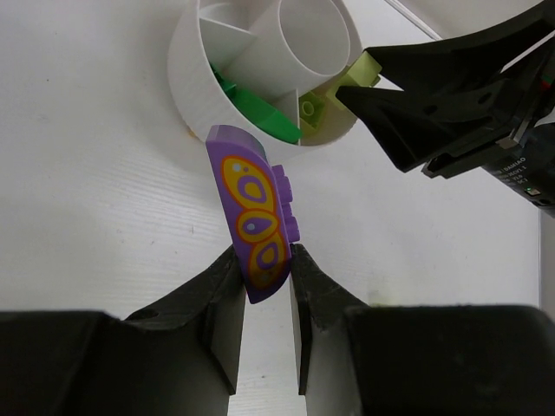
Depth-wise, of the surface at 254,212 and the surface at 391,126, the nearer is the surface at 254,212.
From where the picture was taken, the dish near 196,78 is about 0.221 m away.
The z-distance from the camera to the surface at 21,213 is 0.225 m.
As far as I can tell, the curved purple brick near 255,217 is 0.119 m from the camera.
Between the surface at 167,310 and the surface at 52,161, the one lying at greater depth is the surface at 52,161.
